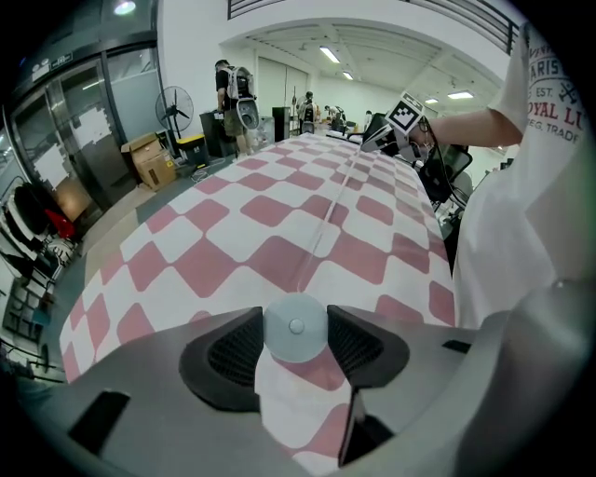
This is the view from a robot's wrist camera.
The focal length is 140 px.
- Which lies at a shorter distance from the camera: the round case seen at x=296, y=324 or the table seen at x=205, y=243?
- The round case
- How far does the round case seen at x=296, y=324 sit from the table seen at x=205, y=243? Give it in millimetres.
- Approx. 181 mm
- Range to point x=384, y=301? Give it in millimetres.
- Approx. 157 mm
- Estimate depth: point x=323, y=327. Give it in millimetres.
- Approx. 88 mm
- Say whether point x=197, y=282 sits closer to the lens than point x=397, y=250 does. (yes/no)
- Yes
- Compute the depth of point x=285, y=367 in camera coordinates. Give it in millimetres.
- Approx. 111 mm
